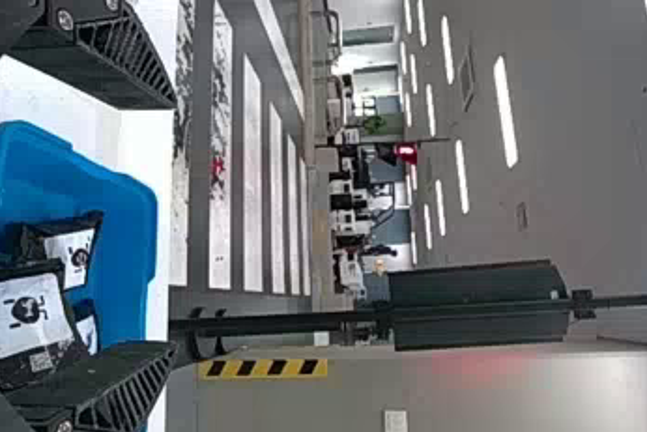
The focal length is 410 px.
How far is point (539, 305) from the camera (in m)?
1.583
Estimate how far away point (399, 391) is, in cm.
228.8
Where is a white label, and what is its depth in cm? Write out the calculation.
Position in the image: (27, 316)
Edge pixels: (13, 278), (33, 347)
Size in pixels = √((33 - 13)² + (347 - 278)²) = 72 px
Physical size ≈ 6.3 cm
Distance from the camera = focal length × physical size / size in pixels = 410 × 6.3 / 72 = 35.9 cm
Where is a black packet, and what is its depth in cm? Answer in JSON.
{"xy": [34, 343], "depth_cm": 35.9}
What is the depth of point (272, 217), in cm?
450.3
